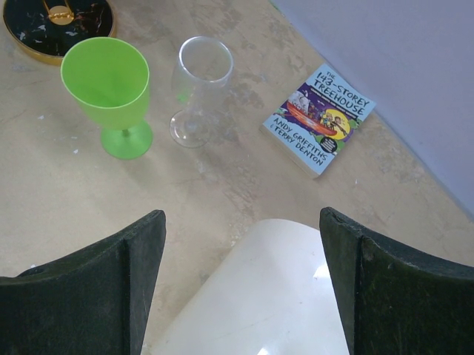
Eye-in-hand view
Would the book at pixel 313,125 make it through a 6 centimetres-wide passage?
Options: No | Yes
No

